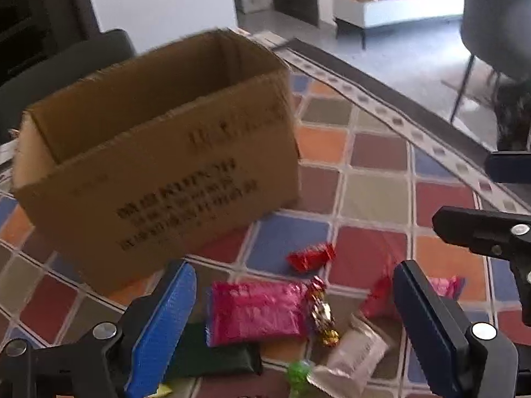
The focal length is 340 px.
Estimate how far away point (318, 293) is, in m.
0.256
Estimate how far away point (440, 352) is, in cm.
7.3
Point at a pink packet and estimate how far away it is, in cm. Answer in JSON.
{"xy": [244, 310], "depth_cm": 24.0}
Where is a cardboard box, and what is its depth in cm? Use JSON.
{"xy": [172, 148], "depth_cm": 22.5}
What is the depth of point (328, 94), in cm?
49.7
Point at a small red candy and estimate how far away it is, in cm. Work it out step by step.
Position in the image: (311, 258)
Edge pixels: (291, 266), (334, 251)
Span in pixels = √((334 - 291)² + (266 - 251)²) = 46 px
Actual span ≈ 4.0 cm
Depth = focal length · actual span / span in pixels = 340 · 4.0 / 46 = 29.6 cm
